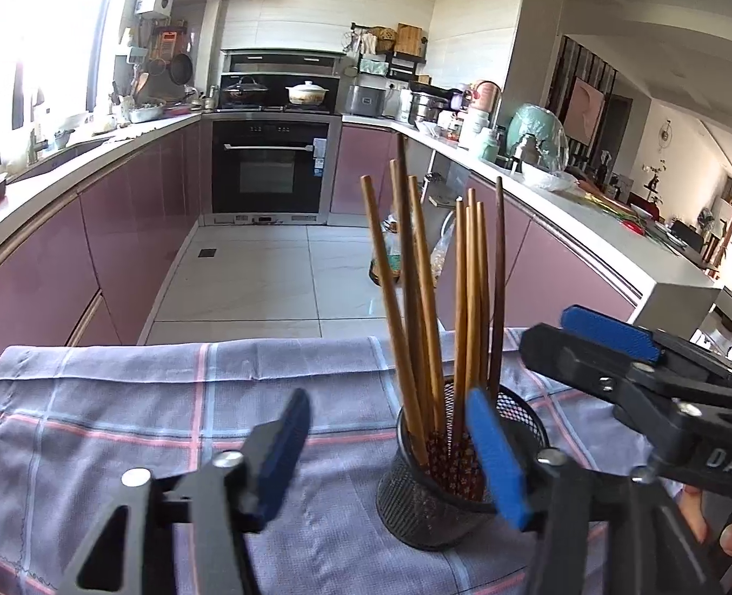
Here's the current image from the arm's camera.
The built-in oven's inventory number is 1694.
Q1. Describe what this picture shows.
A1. Black grippers with blue pads are near a mesh holder of wooden chopsticks on a checked cloth, with a kitchen with purple cabinets behind.

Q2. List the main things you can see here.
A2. Chopsticks, black mesh holder, checked cloth, grippers, oven, pots, cabinets, counters

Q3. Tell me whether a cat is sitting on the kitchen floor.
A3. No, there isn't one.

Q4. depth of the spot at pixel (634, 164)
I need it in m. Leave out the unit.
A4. 3.21

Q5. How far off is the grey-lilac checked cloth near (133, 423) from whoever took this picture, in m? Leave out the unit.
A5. 0.22

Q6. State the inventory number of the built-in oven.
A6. The built-in oven's inventory number is 1694.

